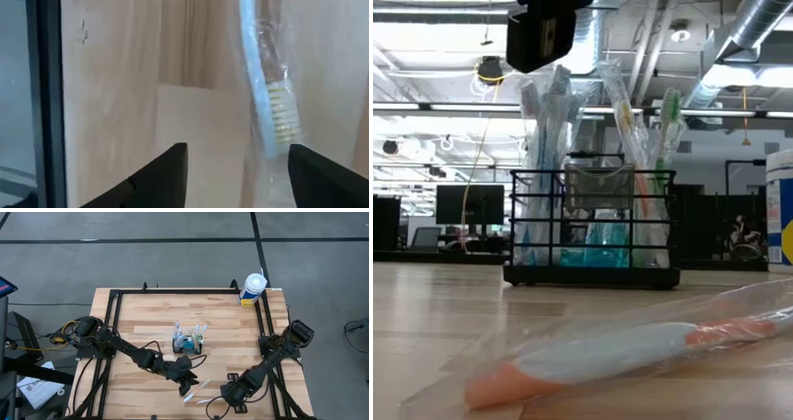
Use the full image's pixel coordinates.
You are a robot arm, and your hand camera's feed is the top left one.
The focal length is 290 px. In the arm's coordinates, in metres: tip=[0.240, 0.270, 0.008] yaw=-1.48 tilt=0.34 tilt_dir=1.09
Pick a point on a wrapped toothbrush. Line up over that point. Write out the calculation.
Wrapped toothbrush: pixel (269, 78)
Going straight down, the gripper lands at: (247, 140)
Error right in the picture ≈ 0.008 m
Error up in the picture ≈ 0.027 m
Picture right, in the arm's axes = (cos(yaw), sin(yaw)) = (cos(-1.48), sin(-1.48)) = (0.091, -0.996)
Picture up, in the arm's axes = (-sin(yaw), cos(yaw)) = (0.996, 0.091)
Move = error right * picture right + error up * picture up = 0.008 * (0.091, -0.996) + 0.027 * (0.996, 0.091) = (0.028, -0.006) m
New position = tip + move = (0.240, 0.270) + (0.028, -0.006) = (0.268, 0.264) m
Length of the move = sqrt(0.028^2 + (-0.006)^2) = 0.029 m
Lined up before the move (within 0.02 m)? 0.029 >= 0.02, so no
